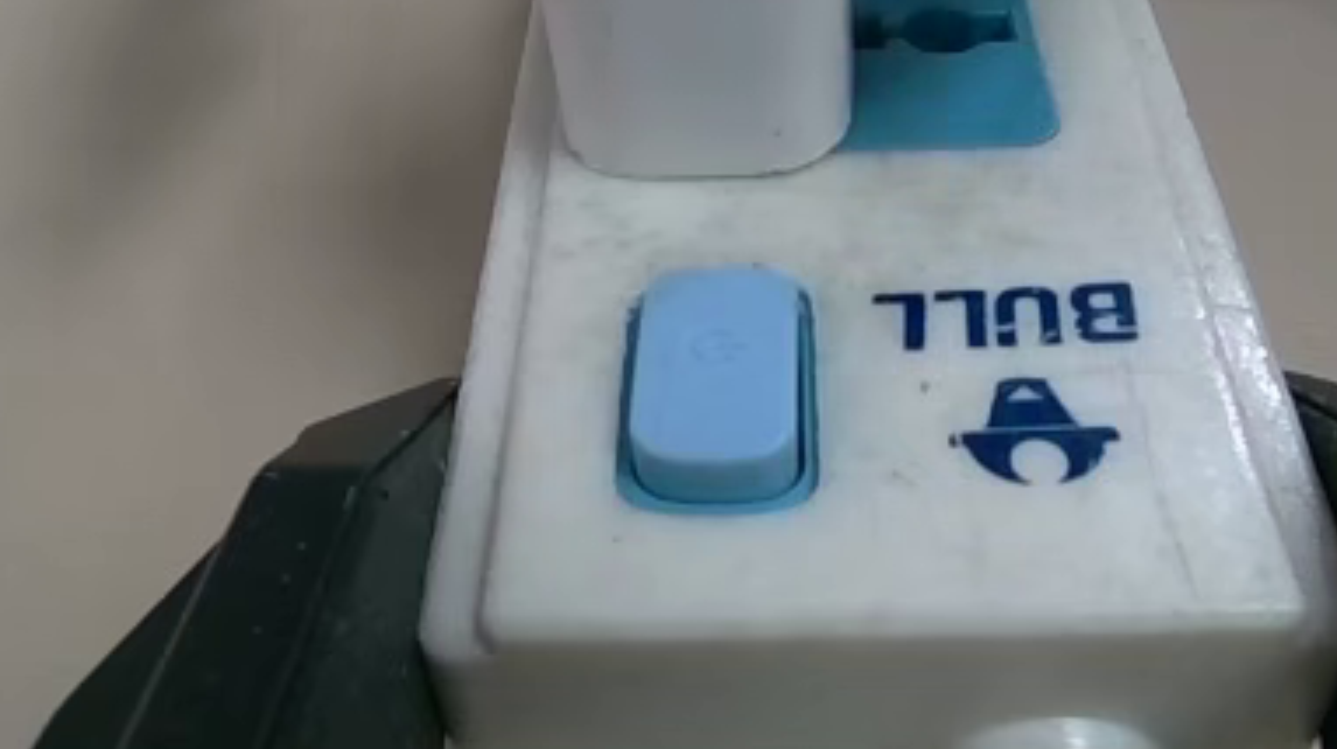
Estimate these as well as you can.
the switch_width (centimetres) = 1.1
